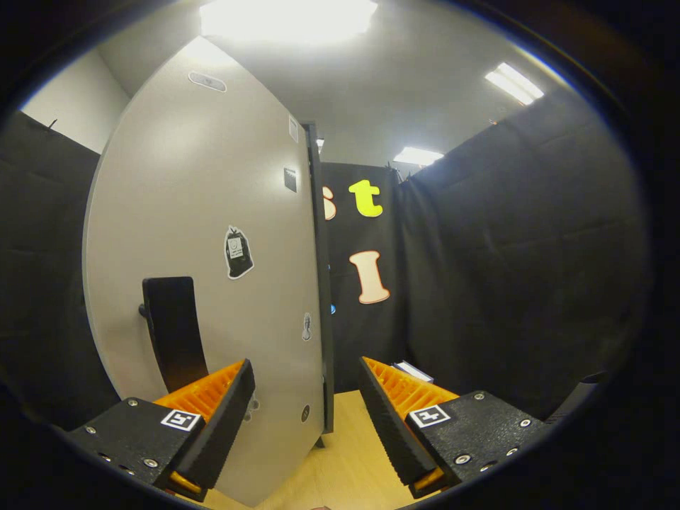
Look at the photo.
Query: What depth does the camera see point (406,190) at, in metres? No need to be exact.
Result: 1.18 metres
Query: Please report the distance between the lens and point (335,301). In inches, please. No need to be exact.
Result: 43 inches
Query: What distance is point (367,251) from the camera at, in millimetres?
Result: 1138 millimetres
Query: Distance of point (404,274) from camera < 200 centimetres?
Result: yes
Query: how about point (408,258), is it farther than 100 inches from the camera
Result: no
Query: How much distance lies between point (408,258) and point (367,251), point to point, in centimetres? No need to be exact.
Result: 22 centimetres
